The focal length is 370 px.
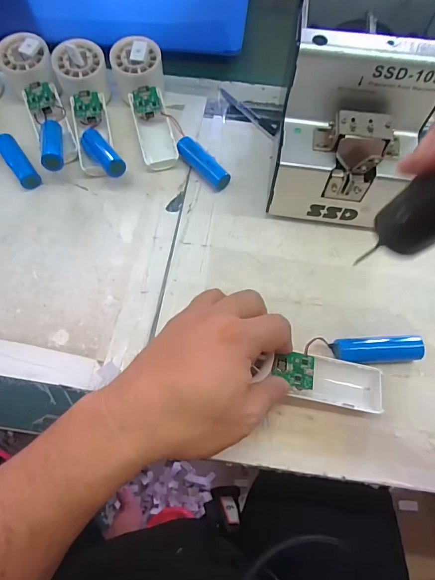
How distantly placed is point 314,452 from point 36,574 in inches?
8.03

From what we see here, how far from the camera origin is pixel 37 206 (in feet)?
1.287

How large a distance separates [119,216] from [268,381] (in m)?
0.237

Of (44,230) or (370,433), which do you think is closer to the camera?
(370,433)

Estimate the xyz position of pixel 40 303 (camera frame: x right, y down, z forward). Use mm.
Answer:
(-169, 13, 350)

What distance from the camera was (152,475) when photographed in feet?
3.018

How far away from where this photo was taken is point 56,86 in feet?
1.413

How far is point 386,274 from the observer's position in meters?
0.351

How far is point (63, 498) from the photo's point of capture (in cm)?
19.6

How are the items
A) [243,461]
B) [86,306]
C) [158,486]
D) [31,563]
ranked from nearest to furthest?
[31,563] < [243,461] < [86,306] < [158,486]

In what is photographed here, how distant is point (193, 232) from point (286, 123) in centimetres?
13.7

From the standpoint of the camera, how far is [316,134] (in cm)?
32.9

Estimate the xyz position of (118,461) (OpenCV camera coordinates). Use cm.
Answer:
(-5.5, 9.6, 20.5)

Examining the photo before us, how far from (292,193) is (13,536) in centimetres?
33.3

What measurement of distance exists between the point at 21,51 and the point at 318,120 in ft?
1.104

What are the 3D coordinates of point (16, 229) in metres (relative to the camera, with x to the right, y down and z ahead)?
(-0.209, -0.063, 0.380)

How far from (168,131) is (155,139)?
0.018 meters

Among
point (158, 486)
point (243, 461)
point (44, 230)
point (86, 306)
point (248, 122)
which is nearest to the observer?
point (243, 461)

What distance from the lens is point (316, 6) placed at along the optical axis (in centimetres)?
32.6

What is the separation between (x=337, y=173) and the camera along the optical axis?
0.320 meters

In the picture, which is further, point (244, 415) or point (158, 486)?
point (158, 486)

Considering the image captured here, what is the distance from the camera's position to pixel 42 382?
321 mm

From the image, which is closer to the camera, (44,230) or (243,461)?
(243,461)
